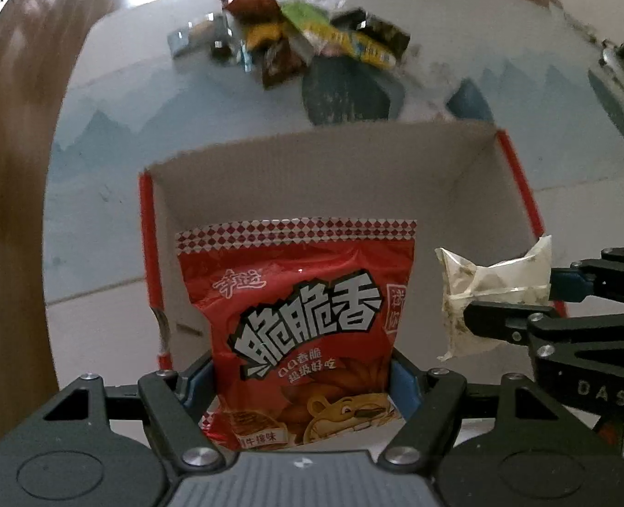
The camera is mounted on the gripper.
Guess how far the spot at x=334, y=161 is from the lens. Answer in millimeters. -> 255 mm
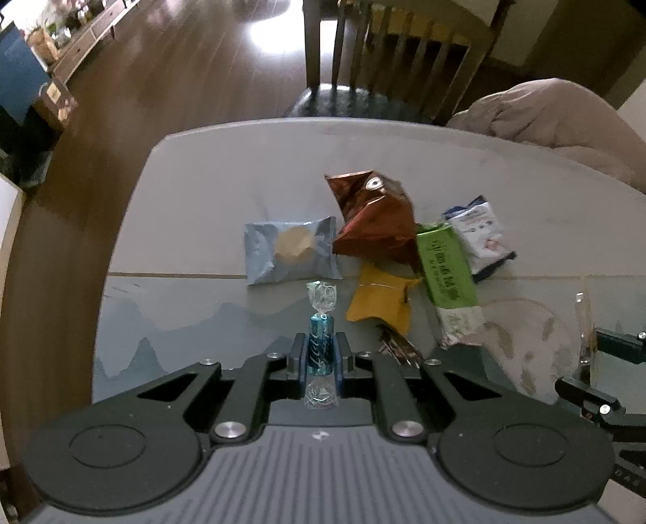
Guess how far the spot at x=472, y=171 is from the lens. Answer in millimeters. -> 305 mm
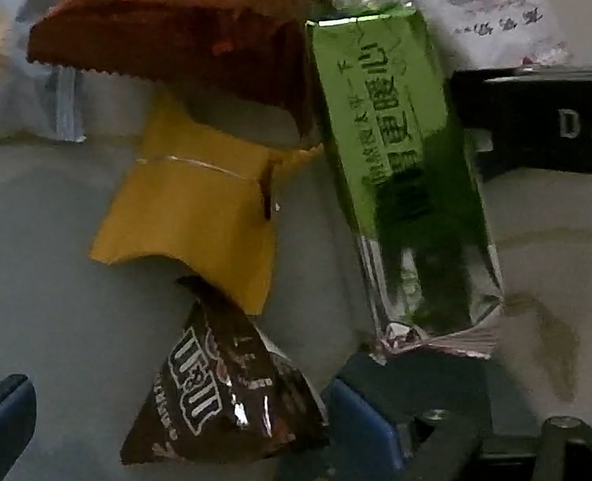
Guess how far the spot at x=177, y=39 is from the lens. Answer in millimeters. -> 141 mm
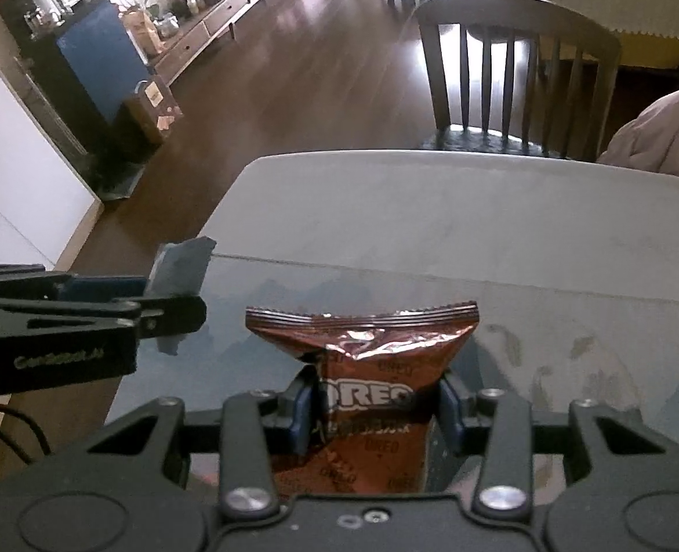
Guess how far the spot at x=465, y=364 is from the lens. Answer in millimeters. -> 370 mm
